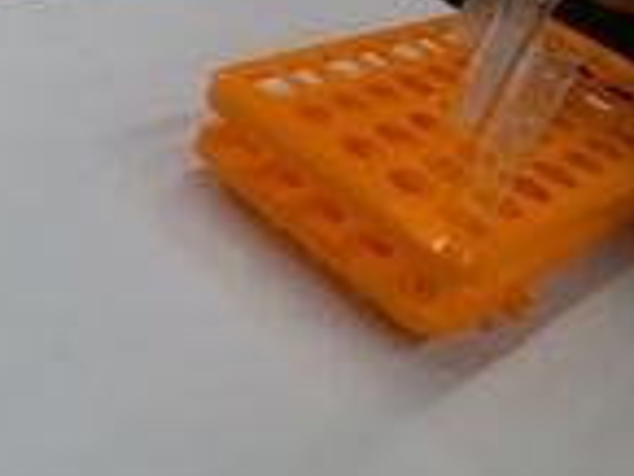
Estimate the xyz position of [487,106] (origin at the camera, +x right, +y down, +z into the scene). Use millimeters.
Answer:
(62, -49, 374)

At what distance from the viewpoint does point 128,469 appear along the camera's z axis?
0.255 m

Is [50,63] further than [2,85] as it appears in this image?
Yes

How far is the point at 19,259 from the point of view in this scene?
305 millimetres

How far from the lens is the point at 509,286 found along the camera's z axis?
354 mm

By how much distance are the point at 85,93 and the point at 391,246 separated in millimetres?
162

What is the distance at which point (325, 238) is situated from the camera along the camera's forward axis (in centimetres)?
34.1

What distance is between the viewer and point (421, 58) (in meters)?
0.422

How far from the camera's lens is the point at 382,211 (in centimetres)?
31.8

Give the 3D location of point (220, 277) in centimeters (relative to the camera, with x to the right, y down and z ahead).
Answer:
(-3.5, 1.4, 33.6)

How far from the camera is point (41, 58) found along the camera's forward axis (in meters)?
0.412

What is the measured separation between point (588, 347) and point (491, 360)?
0.162 feet

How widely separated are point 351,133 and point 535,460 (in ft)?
0.416

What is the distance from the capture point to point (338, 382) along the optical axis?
314mm

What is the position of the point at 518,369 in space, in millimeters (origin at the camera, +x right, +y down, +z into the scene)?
(70, 47, 354)

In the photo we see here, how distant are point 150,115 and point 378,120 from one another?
0.338 ft

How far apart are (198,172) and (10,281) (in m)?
0.109

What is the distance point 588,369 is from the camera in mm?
369

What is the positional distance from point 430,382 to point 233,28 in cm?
24.7
